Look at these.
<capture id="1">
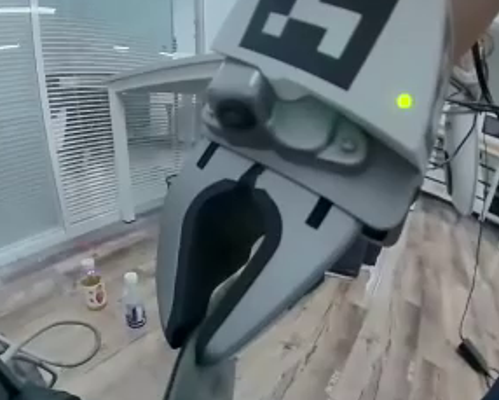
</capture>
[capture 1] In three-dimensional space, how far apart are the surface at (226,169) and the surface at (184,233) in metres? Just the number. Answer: 0.041
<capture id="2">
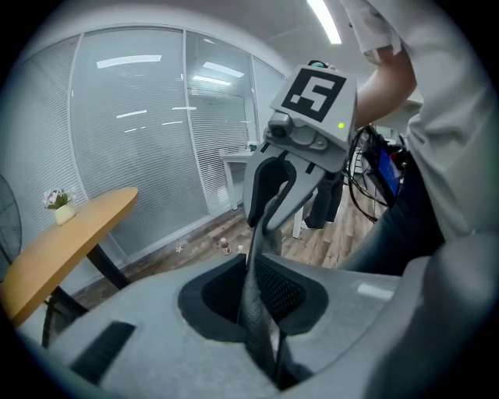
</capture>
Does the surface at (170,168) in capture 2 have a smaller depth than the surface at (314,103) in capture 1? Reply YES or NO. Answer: NO
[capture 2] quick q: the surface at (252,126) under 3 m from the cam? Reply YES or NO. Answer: YES
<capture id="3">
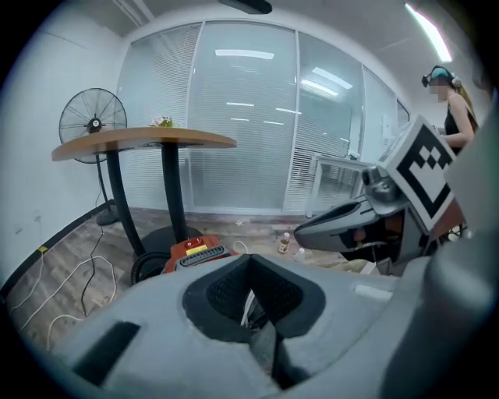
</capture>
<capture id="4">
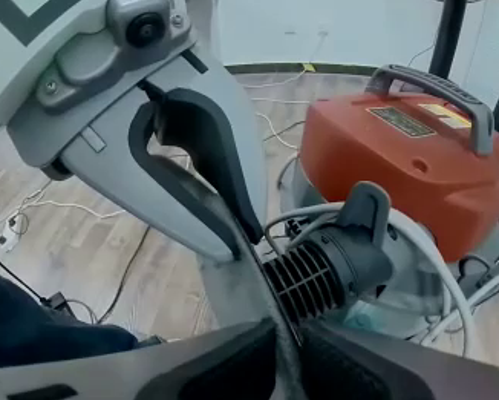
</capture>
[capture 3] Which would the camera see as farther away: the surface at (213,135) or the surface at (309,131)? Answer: surface at (309,131)
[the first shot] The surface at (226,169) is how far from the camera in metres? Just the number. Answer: 0.148
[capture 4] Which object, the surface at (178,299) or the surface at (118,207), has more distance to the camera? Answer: surface at (118,207)
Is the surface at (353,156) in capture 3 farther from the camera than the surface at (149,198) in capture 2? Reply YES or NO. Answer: YES
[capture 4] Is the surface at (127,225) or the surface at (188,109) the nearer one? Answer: surface at (188,109)
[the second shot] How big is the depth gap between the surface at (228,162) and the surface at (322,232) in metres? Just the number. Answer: 0.323
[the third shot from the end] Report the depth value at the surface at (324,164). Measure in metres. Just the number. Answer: 0.117
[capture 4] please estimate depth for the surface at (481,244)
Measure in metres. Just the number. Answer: 0.150
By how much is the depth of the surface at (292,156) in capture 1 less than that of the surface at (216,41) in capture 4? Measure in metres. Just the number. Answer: 1.580
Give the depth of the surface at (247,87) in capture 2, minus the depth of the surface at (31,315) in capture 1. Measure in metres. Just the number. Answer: 0.767
